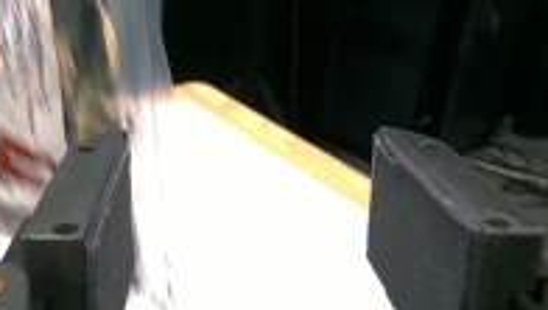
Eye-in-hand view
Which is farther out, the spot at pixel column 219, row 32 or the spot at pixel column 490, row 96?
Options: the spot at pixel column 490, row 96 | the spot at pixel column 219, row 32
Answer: the spot at pixel column 490, row 96
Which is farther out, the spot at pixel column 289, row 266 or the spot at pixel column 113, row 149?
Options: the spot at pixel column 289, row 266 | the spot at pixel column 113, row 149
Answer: the spot at pixel column 289, row 266
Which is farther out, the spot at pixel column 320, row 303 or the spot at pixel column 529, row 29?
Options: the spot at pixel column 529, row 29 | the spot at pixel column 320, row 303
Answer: the spot at pixel column 529, row 29
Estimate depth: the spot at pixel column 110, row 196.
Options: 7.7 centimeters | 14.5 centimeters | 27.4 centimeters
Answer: 7.7 centimeters
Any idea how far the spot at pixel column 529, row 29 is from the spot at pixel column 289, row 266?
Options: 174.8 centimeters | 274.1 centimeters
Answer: 174.8 centimeters
